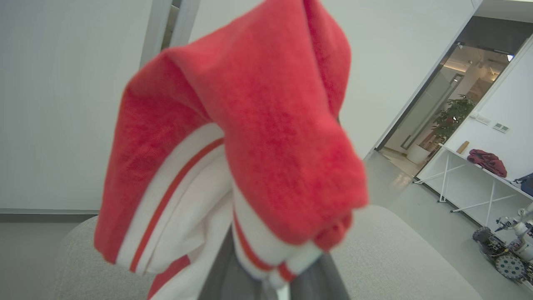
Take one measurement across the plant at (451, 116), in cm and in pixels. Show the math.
Physical size ≈ 110.5 cm
Endpoints: (427, 150), (467, 95)
Size in the image = √((467 - 427)² + (150 - 95)²) = 68 px
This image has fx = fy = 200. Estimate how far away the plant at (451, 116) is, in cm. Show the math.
Distance = focal length × physical size / size in the image = 200 × 110.5 / 68 = 325.0 cm
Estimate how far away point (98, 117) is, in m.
0.490
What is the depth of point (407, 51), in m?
0.796
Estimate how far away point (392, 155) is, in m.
4.012
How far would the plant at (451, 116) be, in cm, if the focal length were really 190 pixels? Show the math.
Distance = focal length × physical size / size in the image = 190 × 110.5 / 68 = 308.8 cm
